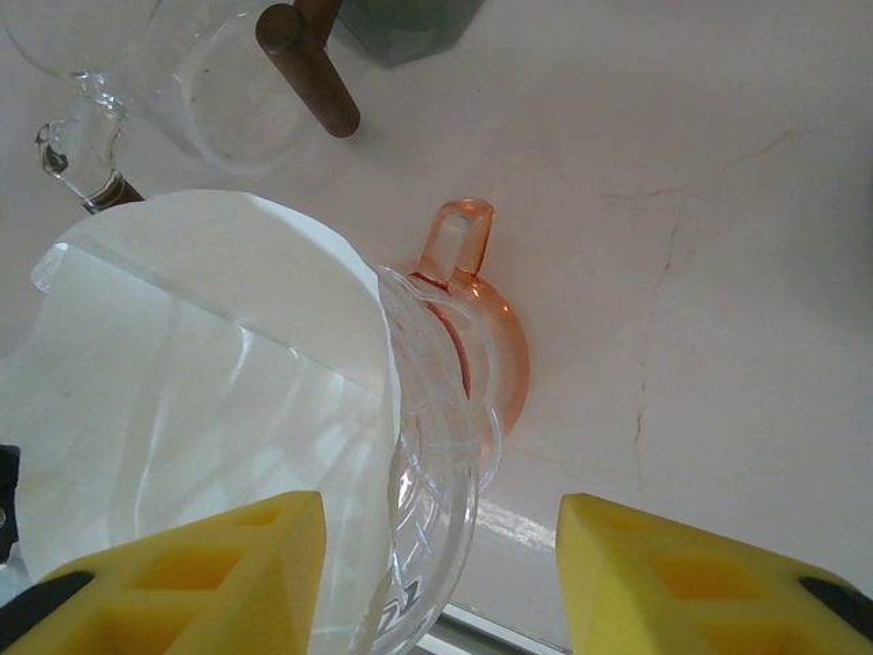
Query: how much do we translate the arm in the plane normal to the approach direction to target the wooden handle seen at x=307, y=62
Result: left 5.1 centimeters, up 7.1 centimeters
